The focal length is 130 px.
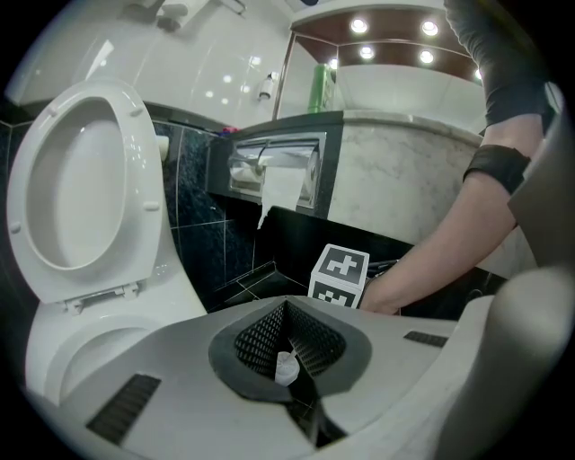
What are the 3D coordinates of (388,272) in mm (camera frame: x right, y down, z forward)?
(137, 60, 151)

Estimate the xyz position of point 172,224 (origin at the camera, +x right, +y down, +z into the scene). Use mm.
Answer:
(-453, -15, 449)

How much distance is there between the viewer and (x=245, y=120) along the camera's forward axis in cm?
56.4

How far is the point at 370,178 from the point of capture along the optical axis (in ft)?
0.694

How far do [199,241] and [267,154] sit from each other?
498 millimetres

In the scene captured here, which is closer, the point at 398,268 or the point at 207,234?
the point at 398,268

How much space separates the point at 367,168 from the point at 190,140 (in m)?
0.600

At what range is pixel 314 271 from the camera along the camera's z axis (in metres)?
0.161

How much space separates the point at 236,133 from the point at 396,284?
53.8cm

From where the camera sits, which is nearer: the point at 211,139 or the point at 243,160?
the point at 243,160

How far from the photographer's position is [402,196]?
0.185m

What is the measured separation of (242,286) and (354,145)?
87.9cm

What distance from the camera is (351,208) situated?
240 millimetres

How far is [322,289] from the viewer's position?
0.157 m

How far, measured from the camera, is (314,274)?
15.9 centimetres

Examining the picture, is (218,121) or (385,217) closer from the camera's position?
(385,217)

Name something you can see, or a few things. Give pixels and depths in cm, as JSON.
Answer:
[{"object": "toilet-paper holder", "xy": [289, 154], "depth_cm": 29.1}]

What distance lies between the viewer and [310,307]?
8.5 cm
